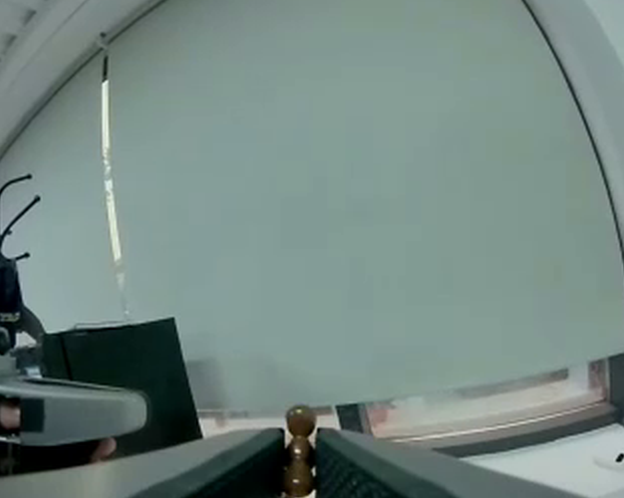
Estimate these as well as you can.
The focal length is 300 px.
Seen from the camera, the spot at (75, 207) lies at a depth of 51 in.
Seen from the camera, the spot at (217, 408) lies at a depth of 38 in.
Seen from the camera, the spot at (508, 201) lies at a depth of 28 in.
Seen from the camera, the spot at (115, 298) lies at a depth of 45 in.
